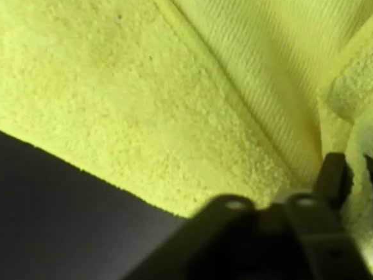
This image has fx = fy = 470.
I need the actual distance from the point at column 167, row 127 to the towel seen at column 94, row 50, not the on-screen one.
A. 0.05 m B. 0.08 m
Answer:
A
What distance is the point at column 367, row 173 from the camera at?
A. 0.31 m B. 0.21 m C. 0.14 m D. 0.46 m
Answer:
C
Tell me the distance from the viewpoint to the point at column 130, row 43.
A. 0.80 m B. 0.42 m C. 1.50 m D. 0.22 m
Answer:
D
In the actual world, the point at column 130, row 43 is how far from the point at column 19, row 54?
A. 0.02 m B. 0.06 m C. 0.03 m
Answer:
B
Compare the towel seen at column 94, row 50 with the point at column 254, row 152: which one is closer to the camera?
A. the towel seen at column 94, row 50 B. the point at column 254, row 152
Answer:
B
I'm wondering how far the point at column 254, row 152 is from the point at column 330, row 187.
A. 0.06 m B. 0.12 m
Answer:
A
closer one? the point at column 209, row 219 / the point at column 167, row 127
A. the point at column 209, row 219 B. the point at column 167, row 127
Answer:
A
